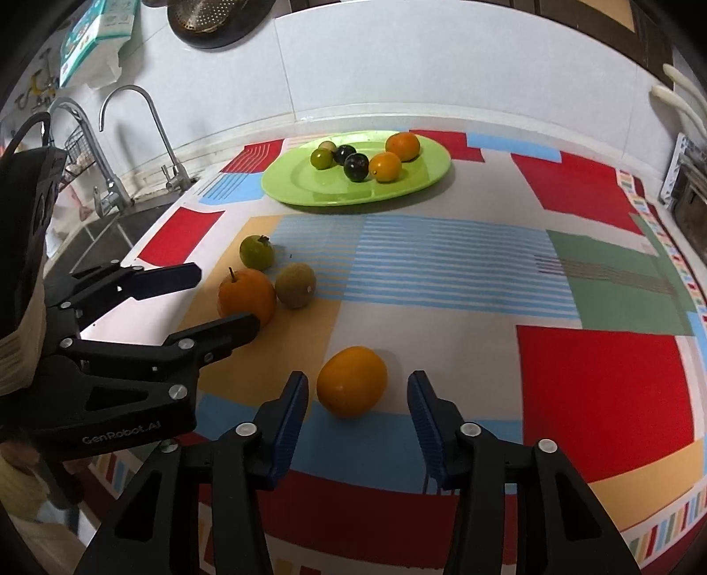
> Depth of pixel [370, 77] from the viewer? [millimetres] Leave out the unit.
298
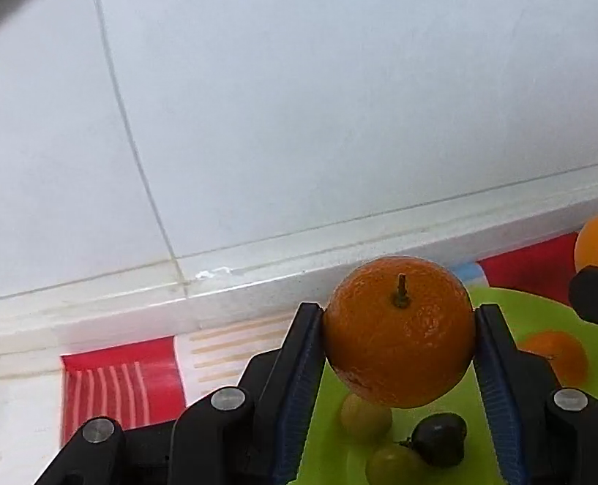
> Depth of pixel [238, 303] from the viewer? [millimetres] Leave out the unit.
272
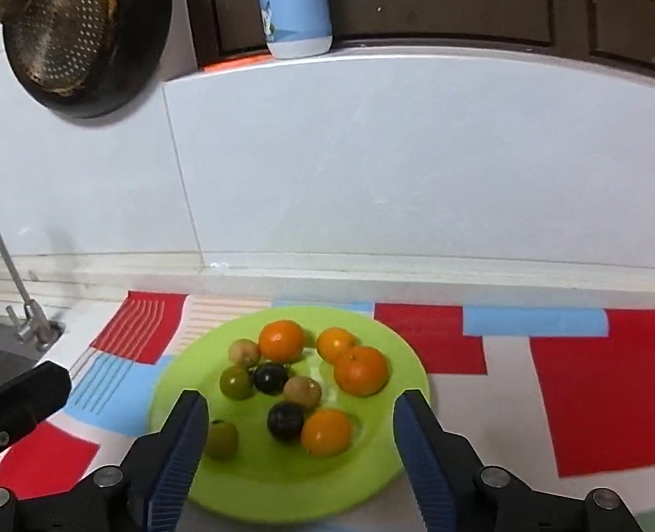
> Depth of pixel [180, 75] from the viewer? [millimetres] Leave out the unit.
348
